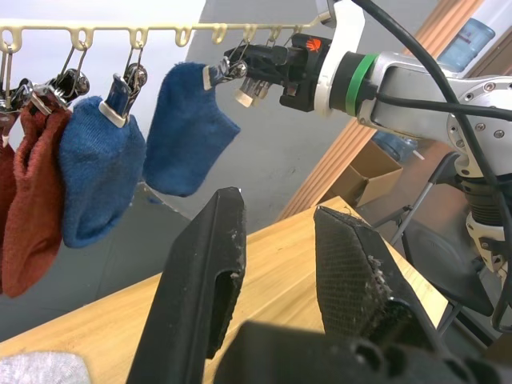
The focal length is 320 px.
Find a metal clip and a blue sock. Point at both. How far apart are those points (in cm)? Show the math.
Metal clip: at (125, 90), depth ≈ 19.2 cm
Blue sock: at (190, 132), depth ≈ 31.7 cm
Difference across the image ≈ 1.5 cm
Depth difference = 31.7 - 19.2 = 12.5 cm
Total distance = √(difference across the image² + depth difference²) = √(1.5² + 12.5²) = 12.6 cm
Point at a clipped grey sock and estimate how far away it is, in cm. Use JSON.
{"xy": [34, 367], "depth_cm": 29.6}
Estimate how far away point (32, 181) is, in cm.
19.2
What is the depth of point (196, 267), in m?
0.06
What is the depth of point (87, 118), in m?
0.20
